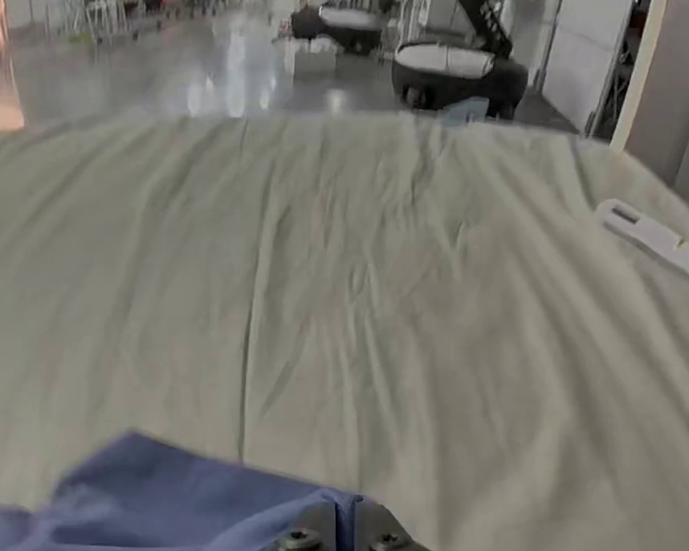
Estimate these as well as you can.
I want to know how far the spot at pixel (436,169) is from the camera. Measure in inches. 21.9 in, roughly.
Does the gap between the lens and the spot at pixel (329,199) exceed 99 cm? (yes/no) No.
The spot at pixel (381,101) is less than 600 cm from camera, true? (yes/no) Yes.
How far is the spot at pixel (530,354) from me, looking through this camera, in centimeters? The depth is 31.5 cm.
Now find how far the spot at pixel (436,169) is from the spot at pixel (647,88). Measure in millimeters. Best guess: 472 mm.
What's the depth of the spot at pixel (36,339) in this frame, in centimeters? It's about 28.8 cm away.
